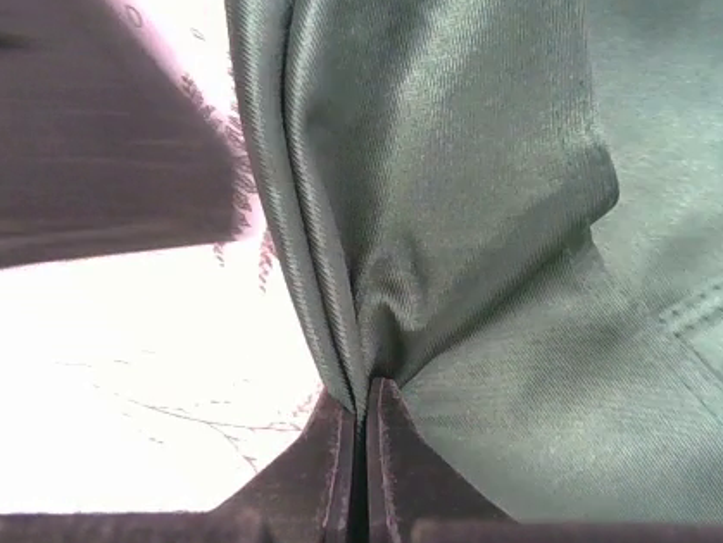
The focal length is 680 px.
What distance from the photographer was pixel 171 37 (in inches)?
6.70

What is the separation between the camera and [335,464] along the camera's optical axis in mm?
95

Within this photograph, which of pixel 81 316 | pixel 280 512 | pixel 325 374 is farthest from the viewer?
pixel 81 316

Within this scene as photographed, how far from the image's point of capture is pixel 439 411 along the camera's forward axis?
0.510 ft

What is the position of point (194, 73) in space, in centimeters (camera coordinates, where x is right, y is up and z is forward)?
(-4.1, 4.9, 17.0)

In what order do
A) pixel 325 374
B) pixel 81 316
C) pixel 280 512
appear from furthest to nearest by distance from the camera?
pixel 81 316
pixel 325 374
pixel 280 512

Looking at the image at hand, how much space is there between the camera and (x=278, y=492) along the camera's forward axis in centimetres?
8.5

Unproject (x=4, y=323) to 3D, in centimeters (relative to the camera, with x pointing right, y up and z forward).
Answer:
(-9.7, -1.4, 18.3)

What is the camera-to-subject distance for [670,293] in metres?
0.150

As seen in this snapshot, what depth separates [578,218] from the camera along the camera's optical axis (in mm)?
147

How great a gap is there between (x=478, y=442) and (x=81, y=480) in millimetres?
108

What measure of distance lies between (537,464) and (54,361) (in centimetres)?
12.8

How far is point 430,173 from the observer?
0.146m

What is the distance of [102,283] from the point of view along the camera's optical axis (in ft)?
0.582

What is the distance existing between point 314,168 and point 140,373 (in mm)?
77

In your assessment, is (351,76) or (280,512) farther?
(351,76)

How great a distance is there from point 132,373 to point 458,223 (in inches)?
3.70

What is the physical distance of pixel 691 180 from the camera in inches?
5.82

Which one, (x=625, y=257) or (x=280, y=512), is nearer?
(x=280, y=512)

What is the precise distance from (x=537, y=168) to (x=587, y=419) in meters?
0.059

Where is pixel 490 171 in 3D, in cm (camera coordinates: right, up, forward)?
(2.8, 2.1, 14.6)

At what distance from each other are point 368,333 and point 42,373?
3.84 inches
